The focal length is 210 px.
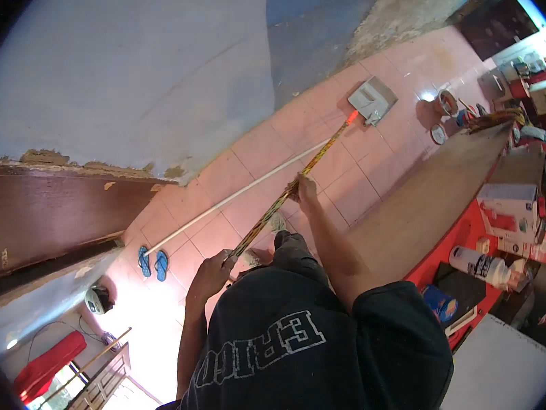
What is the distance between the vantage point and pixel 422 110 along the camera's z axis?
122.3 centimetres

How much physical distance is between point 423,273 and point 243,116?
1076mm

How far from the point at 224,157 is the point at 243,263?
26.41 inches

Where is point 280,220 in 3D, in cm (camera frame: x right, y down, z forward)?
(4.5, 9.7, 128.8)

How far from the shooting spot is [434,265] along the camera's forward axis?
1.690 ft

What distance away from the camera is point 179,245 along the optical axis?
1.324m

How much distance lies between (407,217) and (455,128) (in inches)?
50.87

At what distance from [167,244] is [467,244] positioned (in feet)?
5.481

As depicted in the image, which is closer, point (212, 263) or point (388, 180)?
point (212, 263)

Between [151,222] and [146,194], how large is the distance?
0.739 ft

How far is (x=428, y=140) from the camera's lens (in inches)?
50.46

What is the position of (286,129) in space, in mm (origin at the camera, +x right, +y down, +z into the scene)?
(85, -470, 1264)

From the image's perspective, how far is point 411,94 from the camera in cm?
124.3

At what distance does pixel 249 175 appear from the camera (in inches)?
50.81

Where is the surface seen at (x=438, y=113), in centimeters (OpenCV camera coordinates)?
(138.7, -78.8, 124.6)

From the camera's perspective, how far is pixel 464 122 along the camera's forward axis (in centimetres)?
110.9

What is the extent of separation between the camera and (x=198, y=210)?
132.1 centimetres

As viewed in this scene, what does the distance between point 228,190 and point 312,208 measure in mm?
871

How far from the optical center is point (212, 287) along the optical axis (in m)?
0.406
